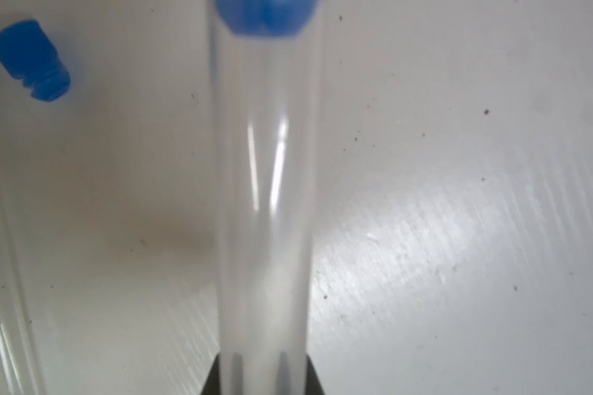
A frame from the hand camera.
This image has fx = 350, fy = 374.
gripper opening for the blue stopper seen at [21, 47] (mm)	16
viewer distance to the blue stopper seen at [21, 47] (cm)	10.5
